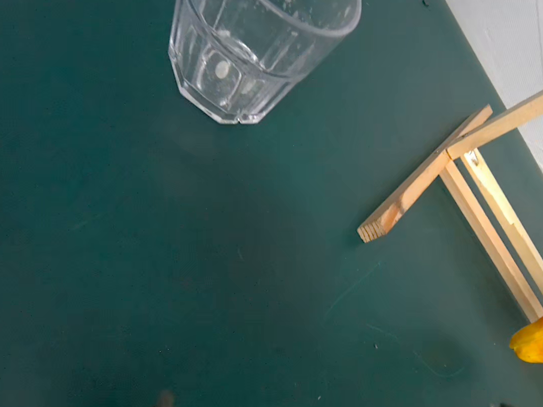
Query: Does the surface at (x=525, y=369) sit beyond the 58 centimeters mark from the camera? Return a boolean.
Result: False
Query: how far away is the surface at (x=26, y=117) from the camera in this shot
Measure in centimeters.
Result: 17.8 centimeters
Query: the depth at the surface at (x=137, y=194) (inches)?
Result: 7.3 inches
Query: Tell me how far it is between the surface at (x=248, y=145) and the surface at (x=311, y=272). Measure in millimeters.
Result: 85 millimeters
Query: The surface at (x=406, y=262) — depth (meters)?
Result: 0.250 meters
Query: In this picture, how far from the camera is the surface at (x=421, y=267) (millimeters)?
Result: 255 millimeters
